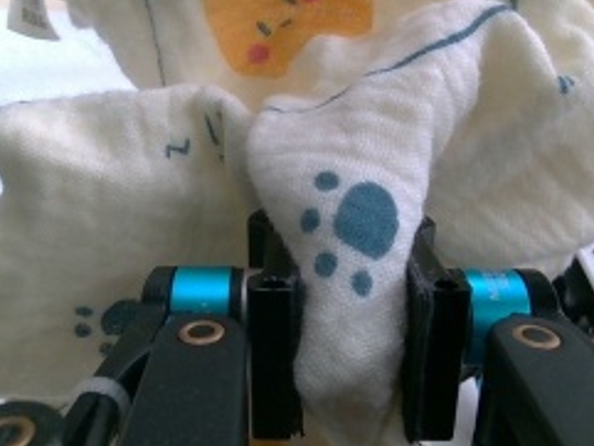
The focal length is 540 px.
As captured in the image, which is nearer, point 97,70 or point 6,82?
point 6,82

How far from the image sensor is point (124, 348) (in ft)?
0.237

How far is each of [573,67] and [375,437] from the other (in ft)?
0.243

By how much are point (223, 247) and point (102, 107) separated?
0.036 m

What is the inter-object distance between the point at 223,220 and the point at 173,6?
47 millimetres

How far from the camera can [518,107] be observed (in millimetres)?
97

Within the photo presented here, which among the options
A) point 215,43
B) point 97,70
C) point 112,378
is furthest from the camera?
point 97,70

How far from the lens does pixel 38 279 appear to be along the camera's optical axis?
0.103 m

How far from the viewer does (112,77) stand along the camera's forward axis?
42.8 centimetres

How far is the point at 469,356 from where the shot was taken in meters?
0.080

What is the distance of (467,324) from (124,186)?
6.3 cm

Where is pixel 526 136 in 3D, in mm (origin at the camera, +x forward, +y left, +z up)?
(99, -42, 16)

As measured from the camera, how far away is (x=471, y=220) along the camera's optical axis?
105mm

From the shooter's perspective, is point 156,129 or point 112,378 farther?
point 156,129

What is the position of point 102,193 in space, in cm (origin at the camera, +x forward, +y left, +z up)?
(9.7, 3.6, 0.5)

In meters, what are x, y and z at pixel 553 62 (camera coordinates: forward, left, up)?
(0.099, -0.047, 0.030)

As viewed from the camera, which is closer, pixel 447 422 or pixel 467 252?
pixel 447 422

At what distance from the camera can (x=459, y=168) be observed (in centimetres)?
10.2

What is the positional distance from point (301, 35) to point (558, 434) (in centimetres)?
9.3

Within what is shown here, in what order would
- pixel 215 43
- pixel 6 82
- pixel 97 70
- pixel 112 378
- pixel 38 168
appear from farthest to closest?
pixel 97 70
pixel 6 82
pixel 215 43
pixel 38 168
pixel 112 378

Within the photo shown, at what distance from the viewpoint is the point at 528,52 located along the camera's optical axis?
0.314 ft

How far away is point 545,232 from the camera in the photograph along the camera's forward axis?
10.2 centimetres

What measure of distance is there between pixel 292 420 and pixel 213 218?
42mm
